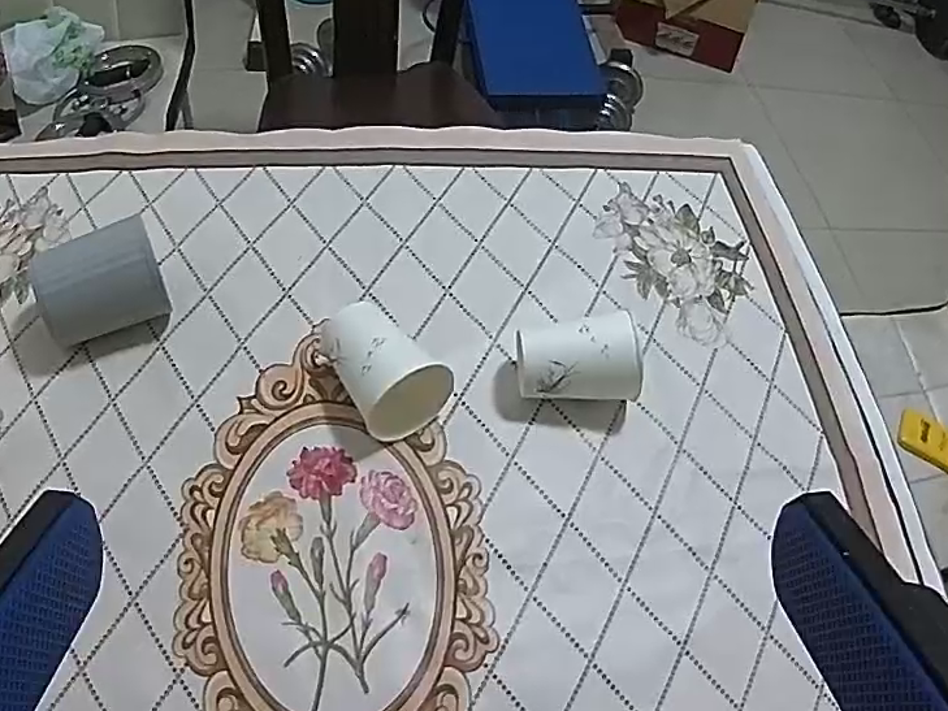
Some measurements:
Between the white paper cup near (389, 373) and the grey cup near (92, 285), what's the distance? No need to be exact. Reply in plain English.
The distance separating the white paper cup near (389, 373) and the grey cup near (92, 285) is roughly 24 cm.
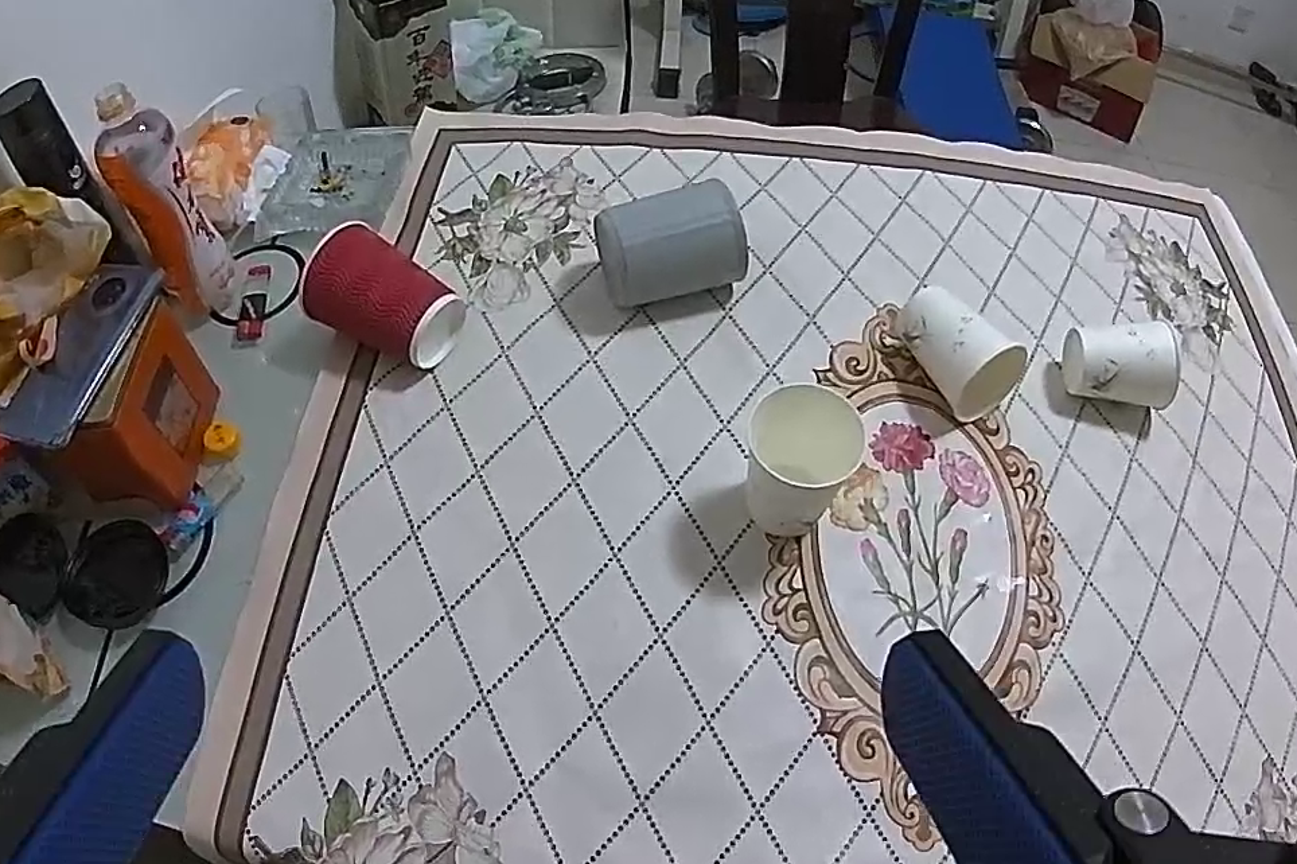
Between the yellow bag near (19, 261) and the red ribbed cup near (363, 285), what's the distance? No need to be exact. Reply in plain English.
The distance separating the yellow bag near (19, 261) and the red ribbed cup near (363, 285) is roughly 28 cm.
